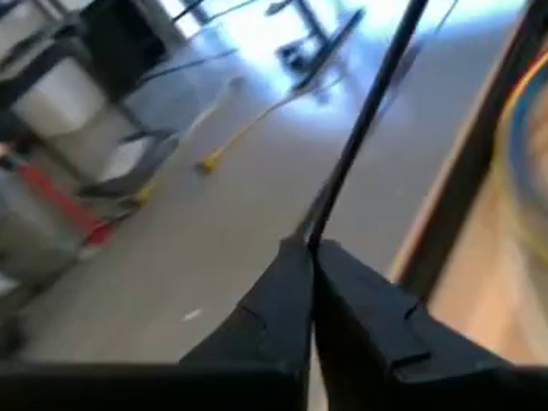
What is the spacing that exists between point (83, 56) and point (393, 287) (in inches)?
128.60

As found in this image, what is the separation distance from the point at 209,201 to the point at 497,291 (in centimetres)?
207.6

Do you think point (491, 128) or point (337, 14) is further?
point (337, 14)

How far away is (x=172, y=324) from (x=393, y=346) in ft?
6.145

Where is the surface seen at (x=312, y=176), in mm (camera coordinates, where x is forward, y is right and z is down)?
(2032, 151, -117)

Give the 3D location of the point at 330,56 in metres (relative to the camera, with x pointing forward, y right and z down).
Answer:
(2.737, 0.310, -0.816)

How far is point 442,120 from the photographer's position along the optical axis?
184.0 centimetres

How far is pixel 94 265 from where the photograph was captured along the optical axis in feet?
8.296

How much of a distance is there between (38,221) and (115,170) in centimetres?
54.7

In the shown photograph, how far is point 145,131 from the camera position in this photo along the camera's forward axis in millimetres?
3148

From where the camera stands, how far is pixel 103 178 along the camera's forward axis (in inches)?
116.31

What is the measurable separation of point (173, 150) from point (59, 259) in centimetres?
90.2

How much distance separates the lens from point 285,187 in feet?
6.812

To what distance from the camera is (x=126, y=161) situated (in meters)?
2.951

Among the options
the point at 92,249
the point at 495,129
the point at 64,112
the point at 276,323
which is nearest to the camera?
the point at 276,323

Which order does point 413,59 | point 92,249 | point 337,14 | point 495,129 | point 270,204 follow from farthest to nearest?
point 337,14, point 92,249, point 413,59, point 270,204, point 495,129

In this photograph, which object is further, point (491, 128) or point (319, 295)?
point (491, 128)

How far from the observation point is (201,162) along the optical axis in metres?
2.685

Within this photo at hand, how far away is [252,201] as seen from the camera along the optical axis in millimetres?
2142

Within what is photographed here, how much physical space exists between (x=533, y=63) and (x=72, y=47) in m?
2.915

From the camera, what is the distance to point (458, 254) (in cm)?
35.6

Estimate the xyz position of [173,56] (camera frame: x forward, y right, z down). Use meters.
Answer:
(4.221, -0.861, -1.271)

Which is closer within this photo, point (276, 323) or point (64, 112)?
point (276, 323)
